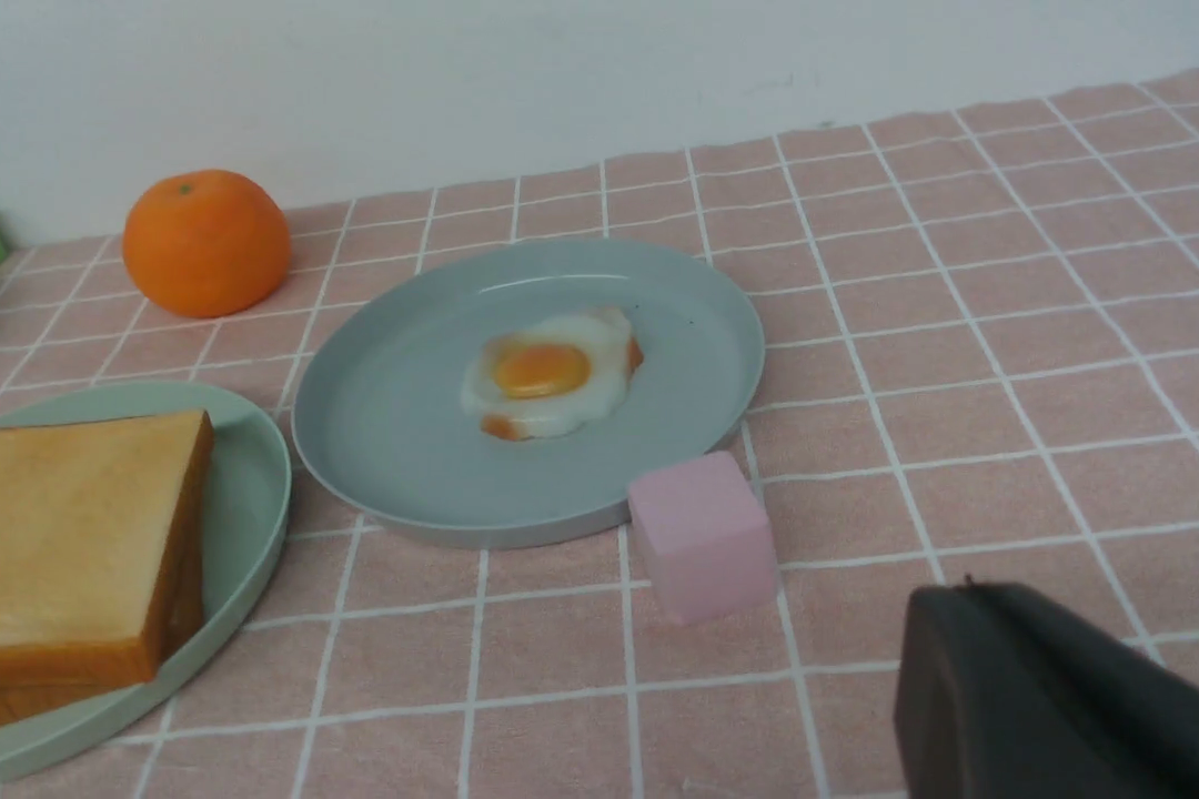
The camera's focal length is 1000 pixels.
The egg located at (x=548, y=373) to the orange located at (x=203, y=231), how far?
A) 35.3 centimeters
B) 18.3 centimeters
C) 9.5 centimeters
B) 18.3 centimeters
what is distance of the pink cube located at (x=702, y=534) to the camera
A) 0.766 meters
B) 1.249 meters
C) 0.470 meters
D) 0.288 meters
D) 0.288 meters
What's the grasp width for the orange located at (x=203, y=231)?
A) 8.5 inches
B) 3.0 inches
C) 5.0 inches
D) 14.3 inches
B) 3.0 inches
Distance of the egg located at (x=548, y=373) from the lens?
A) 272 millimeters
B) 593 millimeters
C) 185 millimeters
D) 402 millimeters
D) 402 millimeters
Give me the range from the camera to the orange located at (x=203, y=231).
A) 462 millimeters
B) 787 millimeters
A) 462 millimeters
